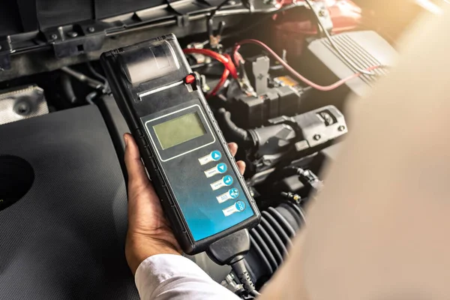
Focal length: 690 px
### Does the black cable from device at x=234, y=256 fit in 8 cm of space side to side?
Yes.

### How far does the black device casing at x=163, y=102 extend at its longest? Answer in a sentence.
A ruler laid along the black device casing at x=163, y=102 would read about 23.8 cm.

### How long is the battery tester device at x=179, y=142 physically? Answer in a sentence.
The true length of the battery tester device at x=179, y=142, not its pixel size, is 23.5 cm.

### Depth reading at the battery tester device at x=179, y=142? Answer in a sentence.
The distance from the camera to the battery tester device at x=179, y=142 is 77.3 cm.

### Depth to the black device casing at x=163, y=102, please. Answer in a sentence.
Relative to the camera, the black device casing at x=163, y=102 sits at a depth of 78.1 cm.

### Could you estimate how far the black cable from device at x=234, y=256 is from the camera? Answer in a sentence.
Measured from the camera, the black cable from device at x=234, y=256 is 74.2 cm away.

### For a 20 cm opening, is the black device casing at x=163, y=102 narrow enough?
Yes.

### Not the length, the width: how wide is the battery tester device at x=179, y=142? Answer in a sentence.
The breadth of the battery tester device at x=179, y=142 is about 9.2 cm.

